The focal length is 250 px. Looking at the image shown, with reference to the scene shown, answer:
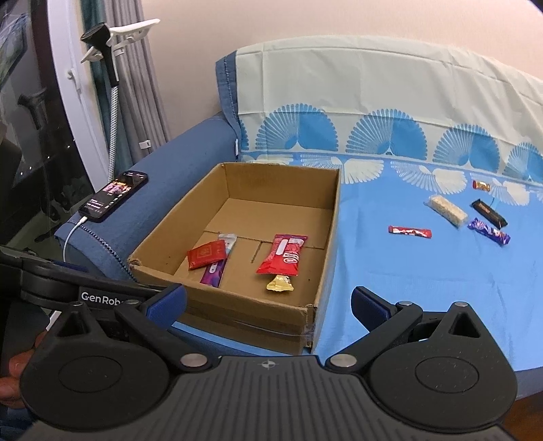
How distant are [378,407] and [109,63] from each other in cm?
101.4

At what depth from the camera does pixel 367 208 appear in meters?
0.60

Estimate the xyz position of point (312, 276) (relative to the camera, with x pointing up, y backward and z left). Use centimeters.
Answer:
(-8.4, -41.6, -7.2)

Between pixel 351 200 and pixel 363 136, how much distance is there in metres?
0.25

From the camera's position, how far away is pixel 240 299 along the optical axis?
280 mm

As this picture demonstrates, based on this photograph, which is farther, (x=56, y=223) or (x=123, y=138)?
(x=56, y=223)

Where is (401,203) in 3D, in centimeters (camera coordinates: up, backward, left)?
(6.2, -59.2, -34.1)

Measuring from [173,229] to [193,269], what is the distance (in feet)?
0.27

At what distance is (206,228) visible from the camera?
0.55 meters

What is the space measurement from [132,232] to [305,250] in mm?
322

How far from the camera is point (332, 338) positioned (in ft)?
1.14

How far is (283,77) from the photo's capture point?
2.317 ft

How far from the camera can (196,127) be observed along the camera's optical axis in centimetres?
78.1

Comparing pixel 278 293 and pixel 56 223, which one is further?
pixel 56 223

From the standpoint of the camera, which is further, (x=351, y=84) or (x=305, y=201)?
(x=351, y=84)

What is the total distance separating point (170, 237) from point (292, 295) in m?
0.24

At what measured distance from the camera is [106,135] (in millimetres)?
875

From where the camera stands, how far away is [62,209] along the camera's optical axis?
1.63 m

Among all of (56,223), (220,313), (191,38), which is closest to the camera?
(220,313)

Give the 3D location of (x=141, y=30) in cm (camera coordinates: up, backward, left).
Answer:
(64.8, -56.4, 42.1)

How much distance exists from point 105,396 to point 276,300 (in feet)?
1.18

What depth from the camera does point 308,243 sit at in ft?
1.60

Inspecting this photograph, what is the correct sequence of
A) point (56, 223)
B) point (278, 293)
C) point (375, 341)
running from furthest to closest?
1. point (56, 223)
2. point (278, 293)
3. point (375, 341)
